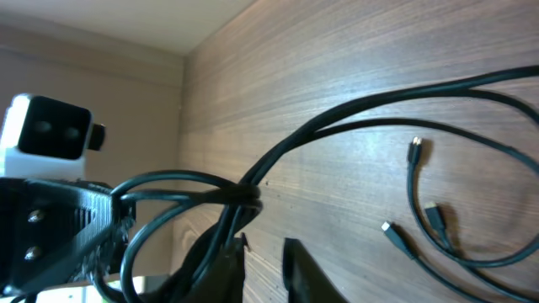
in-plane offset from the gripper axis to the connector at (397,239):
right: 5.5 inches / down: 5.4 inches
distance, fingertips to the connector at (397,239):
9.9 inches
